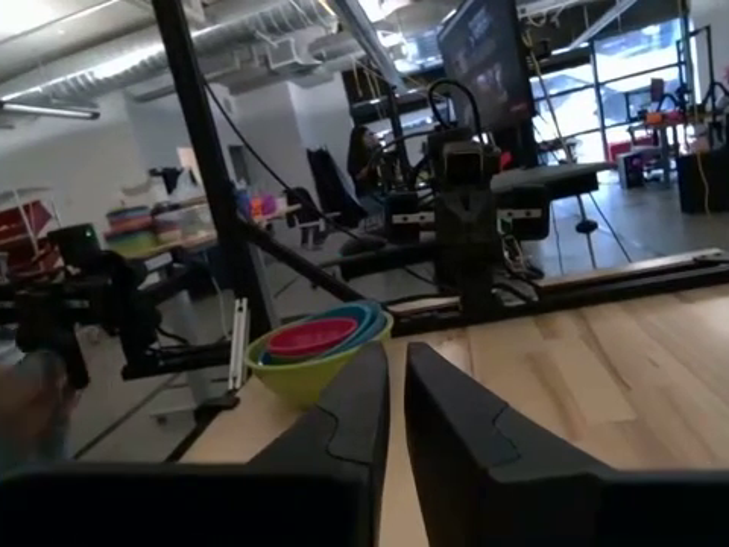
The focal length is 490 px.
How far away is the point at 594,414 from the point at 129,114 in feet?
16.642

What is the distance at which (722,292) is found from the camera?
666 millimetres

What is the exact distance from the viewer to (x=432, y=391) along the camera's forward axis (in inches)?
3.27

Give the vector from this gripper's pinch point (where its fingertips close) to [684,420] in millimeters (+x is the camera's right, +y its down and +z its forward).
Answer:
(262, 104, 312)

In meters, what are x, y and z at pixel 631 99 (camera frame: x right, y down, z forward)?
(2.646, -1.730, 5.000)

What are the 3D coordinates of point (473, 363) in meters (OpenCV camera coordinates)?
(0.135, 0.113, 0.624)

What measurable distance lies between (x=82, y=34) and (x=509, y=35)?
417.4 centimetres

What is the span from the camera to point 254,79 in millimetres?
5109

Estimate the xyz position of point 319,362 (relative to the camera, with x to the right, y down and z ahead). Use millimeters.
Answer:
(-49, 96, 533)

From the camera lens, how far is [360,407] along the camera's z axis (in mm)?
75

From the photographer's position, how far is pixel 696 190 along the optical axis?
4.130m

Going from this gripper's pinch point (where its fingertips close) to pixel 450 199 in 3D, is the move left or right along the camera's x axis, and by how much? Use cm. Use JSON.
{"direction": "right", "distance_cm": 9.3}

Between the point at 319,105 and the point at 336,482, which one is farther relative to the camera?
the point at 319,105

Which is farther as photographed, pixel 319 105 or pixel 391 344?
pixel 319 105

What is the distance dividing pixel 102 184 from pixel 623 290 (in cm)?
489.9

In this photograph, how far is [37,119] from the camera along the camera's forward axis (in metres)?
4.459

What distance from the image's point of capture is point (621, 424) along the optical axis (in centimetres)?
43.3

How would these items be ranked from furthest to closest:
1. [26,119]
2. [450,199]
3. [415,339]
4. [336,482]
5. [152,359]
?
1. [26,119]
2. [152,359]
3. [415,339]
4. [450,199]
5. [336,482]

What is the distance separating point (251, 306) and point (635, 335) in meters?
0.547

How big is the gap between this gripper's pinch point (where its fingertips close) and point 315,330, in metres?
0.541

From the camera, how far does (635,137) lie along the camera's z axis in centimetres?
501.4

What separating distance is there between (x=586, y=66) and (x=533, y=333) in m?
5.254

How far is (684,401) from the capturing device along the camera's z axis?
445mm

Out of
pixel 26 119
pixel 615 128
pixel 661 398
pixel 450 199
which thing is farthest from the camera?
pixel 615 128

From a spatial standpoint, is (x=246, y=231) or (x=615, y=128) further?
(x=615, y=128)

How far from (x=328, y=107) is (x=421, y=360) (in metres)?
5.451

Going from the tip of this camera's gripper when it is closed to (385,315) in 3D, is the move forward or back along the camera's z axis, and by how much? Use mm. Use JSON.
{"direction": "forward", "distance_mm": 501}
